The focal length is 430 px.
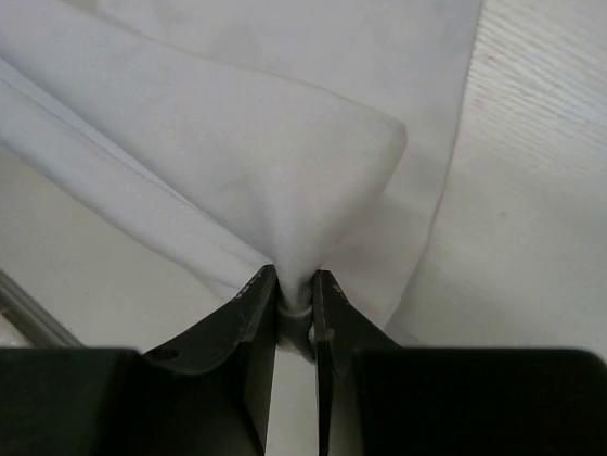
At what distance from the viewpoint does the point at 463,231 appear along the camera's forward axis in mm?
217

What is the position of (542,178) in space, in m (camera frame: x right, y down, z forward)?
(0.116, -0.024, 0.202)

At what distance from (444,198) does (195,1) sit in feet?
0.621

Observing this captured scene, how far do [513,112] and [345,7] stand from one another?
0.104m

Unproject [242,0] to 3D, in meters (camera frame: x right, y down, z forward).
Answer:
(-0.036, -0.132, 0.248)

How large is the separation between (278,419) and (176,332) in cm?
8.8

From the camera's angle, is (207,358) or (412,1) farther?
(412,1)

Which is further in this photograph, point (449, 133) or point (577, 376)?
point (449, 133)

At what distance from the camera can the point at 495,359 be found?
3.3 centimetres

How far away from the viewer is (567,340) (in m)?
0.204

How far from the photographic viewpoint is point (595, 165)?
0.637 feet

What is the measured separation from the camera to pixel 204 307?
0.276 meters

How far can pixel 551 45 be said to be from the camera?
0.197 meters

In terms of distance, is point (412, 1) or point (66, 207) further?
point (66, 207)

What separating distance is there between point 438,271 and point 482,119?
3.16 inches

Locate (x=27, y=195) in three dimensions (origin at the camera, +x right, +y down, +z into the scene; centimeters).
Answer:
(-20.7, -2.4, 32.2)

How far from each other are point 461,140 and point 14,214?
1.066 ft

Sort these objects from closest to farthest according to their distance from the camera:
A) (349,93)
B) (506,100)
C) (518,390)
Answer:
(518,390) → (506,100) → (349,93)

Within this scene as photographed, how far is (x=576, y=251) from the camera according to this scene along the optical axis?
20.0cm

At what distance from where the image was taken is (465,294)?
219 millimetres

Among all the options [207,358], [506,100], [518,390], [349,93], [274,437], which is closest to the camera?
[518,390]

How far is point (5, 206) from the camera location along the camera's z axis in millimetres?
331

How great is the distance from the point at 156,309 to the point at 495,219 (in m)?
0.220
